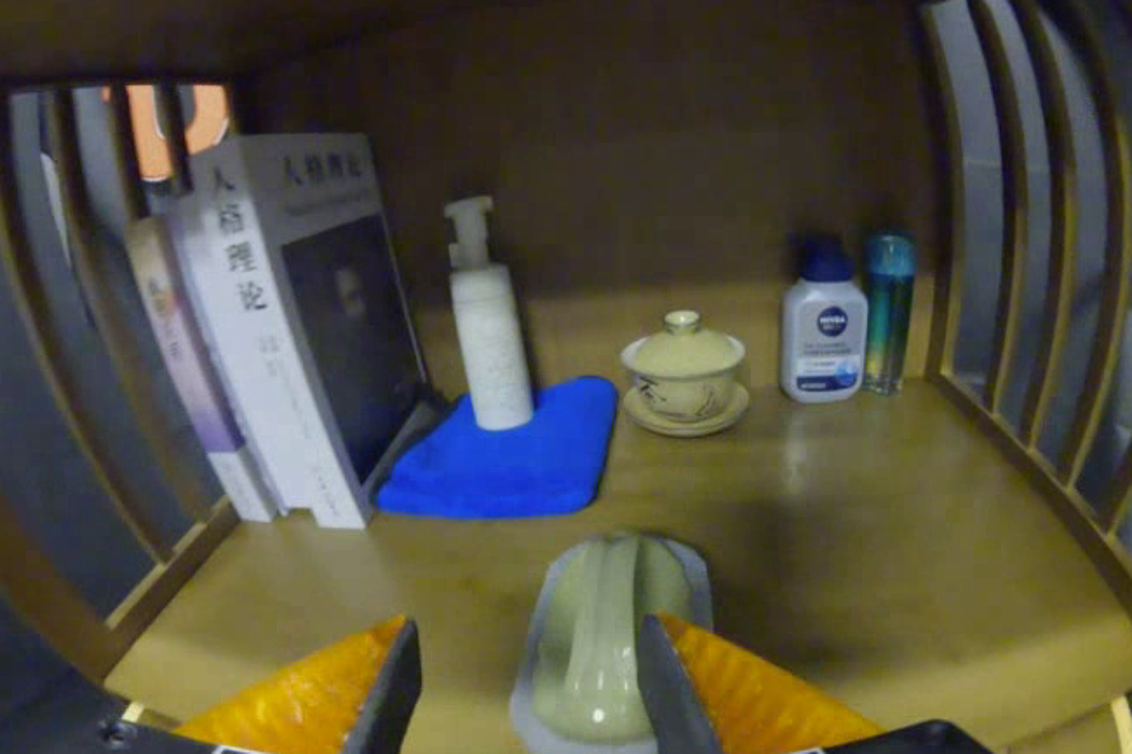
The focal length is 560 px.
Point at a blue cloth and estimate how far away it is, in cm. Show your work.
Location: (516, 472)
Opposite edges: (399, 459), (607, 442)
Size in pixels = sqrt((607 - 399)**2 + (459 - 442)**2) = 209 px
True size ~ 13.1 cm
Distance from the camera = focal length * true size / size in pixels = 560 * 13.1 / 209 = 35.1 cm
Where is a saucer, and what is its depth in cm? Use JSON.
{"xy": [662, 425], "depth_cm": 36.5}
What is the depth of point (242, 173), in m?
0.22
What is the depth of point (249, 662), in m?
0.22
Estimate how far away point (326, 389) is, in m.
0.30
